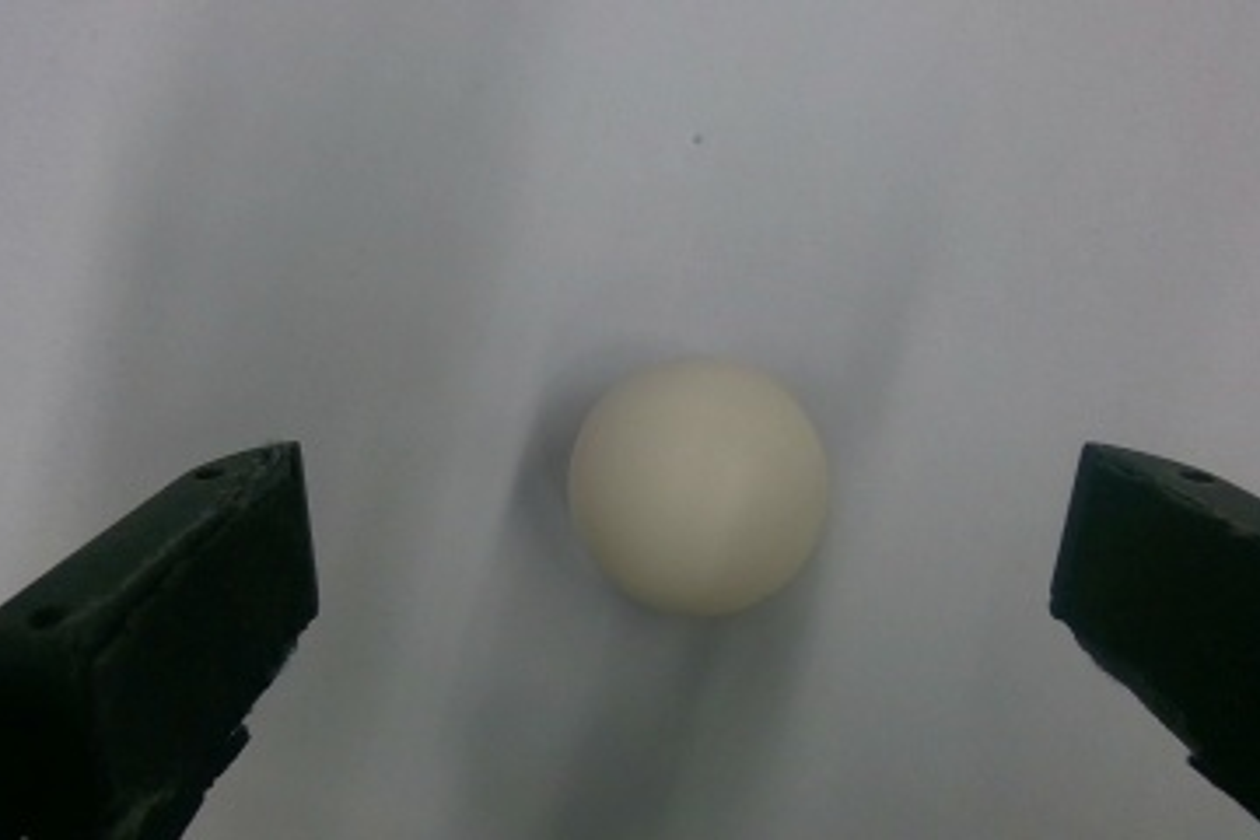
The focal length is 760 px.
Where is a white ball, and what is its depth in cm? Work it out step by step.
Location: (701, 460)
Endpoints: (568, 488), (827, 488)
Size in pixels = 827 − 568 = 259 px
Physical size ≈ 3.7 cm
Distance = focal length × physical size / size in pixels = 760 × 3.7 / 259 = 10.9 cm
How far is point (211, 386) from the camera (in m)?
0.142
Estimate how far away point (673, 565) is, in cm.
10.3
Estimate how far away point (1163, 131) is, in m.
0.129
